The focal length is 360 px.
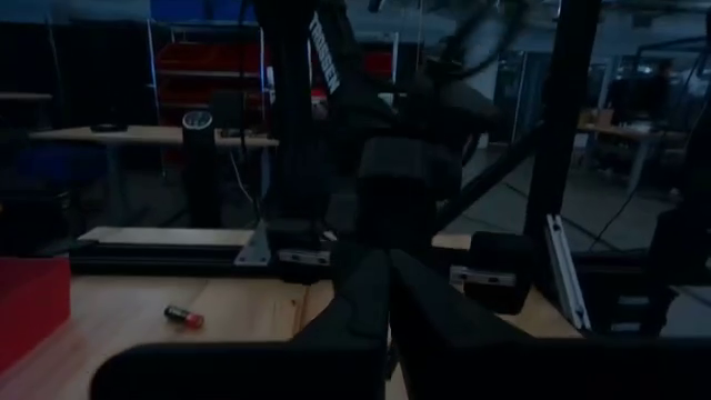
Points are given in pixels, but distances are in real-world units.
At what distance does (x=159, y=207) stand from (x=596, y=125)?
458.3cm

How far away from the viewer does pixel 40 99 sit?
3.06 metres

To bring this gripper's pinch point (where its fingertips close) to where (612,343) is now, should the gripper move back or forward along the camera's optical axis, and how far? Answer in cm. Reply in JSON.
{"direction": "back", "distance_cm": 7.4}

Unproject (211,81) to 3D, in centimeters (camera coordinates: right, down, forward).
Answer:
(-145.5, -120.9, 355.5)

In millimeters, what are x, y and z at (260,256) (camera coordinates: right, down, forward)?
(-147, 80, 543)

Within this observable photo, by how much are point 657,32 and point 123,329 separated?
5124 mm

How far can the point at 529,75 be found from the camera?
172.73 inches

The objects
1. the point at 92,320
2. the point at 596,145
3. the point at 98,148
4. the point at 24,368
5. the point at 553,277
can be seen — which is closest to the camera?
the point at 24,368

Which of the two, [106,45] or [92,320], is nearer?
[92,320]

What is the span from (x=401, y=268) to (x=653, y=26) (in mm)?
5129

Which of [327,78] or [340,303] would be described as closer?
[340,303]

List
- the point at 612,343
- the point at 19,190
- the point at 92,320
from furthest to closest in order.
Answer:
the point at 19,190
the point at 92,320
the point at 612,343

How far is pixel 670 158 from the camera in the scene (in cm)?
351.7

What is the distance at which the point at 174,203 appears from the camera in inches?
126.39

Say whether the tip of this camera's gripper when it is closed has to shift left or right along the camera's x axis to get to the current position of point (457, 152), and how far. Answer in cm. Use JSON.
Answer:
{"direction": "right", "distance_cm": 6.6}

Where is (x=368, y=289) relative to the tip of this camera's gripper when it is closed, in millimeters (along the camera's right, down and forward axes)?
(-8, -1, -32)

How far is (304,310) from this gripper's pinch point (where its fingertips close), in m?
0.37

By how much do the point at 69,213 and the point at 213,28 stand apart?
231.9 centimetres

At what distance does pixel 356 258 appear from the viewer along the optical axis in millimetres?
242

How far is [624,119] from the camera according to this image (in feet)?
12.90

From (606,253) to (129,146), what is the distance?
319.2 centimetres

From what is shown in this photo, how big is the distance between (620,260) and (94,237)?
0.88 m

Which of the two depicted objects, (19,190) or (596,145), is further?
(596,145)

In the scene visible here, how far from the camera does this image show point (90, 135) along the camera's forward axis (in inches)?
101.57

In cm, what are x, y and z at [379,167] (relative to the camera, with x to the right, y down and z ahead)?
(1.4, -2.3, 23.1)

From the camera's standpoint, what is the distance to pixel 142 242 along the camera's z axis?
0.61m

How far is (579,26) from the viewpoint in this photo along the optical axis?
0.43 m
